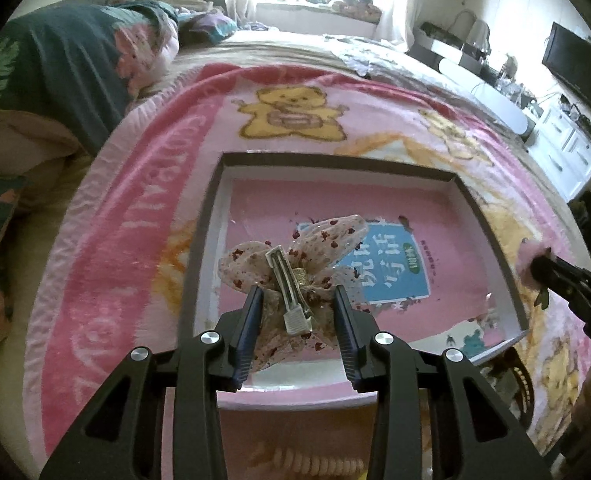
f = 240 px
The picture puts the spot at [284, 323] at a depth of 10.7 cm.
Relative to the camera, the spot at [169, 286] sits at a depth of 18.1 cm.
Weighing the spot at [413, 297] against the spot at [193, 333] for camera distance, the nearer is the spot at [193, 333].
Measured in 3D, the distance from the spot at [284, 323] to the spot at [310, 393] is 6.3 cm.
Of the two, the spot at [191, 152] and the spot at [310, 393], the farther is the spot at [191, 152].
Relative to the camera, the spot at [130, 93] sits at a depth of 25.4 cm.
